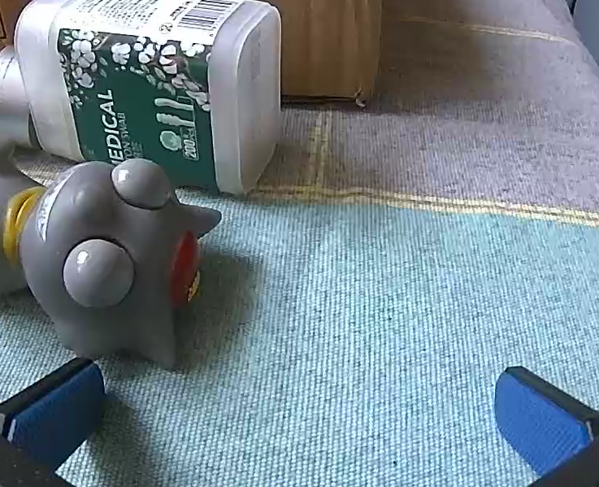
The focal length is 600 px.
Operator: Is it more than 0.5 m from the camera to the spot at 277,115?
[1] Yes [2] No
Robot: [2]
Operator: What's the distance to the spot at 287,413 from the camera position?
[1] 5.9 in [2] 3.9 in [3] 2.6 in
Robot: [1]
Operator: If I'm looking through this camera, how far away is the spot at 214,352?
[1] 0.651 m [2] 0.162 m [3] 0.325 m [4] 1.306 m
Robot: [2]
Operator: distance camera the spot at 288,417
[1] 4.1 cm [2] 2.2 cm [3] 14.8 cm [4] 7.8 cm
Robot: [3]
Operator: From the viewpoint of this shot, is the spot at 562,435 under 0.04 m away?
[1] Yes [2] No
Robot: [2]
